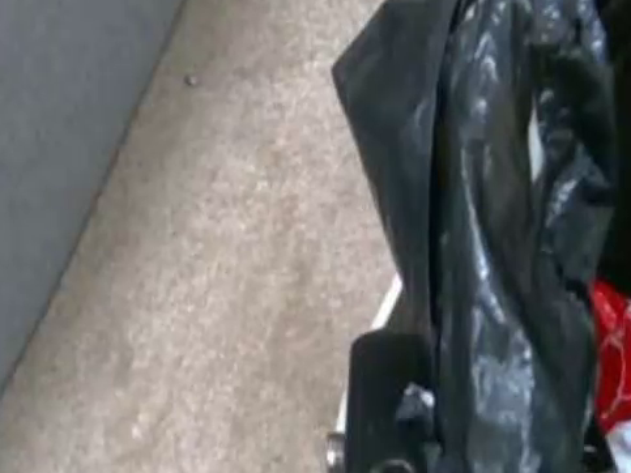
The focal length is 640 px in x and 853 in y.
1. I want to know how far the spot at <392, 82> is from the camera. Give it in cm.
Maybe 12.4 cm.
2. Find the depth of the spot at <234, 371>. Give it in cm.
Somewhere near 43.8 cm.
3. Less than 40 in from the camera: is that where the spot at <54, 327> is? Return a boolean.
true
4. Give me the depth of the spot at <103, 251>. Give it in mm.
That's 507 mm.
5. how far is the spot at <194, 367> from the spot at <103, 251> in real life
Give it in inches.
Somewhere around 4.6 in.
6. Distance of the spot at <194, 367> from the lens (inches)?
Depth: 17.5 in.
